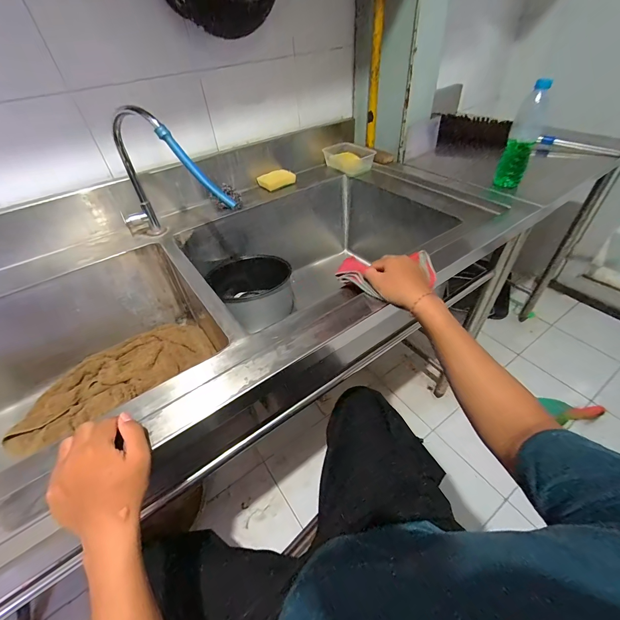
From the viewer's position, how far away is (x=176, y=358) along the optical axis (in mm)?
841

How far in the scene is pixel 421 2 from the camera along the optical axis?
31.52 inches

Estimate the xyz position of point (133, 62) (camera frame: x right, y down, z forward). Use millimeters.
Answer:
(-418, -586, 734)

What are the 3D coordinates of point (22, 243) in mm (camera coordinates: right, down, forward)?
(-662, -152, 716)

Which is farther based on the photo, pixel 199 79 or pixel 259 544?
pixel 259 544

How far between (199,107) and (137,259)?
1.489 feet

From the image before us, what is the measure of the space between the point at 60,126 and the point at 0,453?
795mm

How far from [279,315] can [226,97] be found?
0.634 metres

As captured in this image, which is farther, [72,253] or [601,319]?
[601,319]

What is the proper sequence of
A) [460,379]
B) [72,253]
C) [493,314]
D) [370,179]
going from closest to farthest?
[460,379] < [72,253] < [370,179] < [493,314]

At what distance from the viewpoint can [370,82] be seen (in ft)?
3.307

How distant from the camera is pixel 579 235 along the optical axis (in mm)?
1484

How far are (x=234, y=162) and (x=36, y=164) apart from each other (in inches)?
18.75

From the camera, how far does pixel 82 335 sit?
2.699 ft

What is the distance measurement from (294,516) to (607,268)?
1.917 m

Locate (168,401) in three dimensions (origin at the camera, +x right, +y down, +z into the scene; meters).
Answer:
(-0.201, 0.130, 0.442)

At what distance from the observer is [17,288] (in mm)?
750

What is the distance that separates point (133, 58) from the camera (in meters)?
0.731

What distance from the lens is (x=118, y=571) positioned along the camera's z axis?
30.8 cm

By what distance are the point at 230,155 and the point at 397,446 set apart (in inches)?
34.81

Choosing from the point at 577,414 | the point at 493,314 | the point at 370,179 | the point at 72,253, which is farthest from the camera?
the point at 493,314

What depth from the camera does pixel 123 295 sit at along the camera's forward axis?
81.1 centimetres

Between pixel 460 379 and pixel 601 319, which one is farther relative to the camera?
pixel 601 319
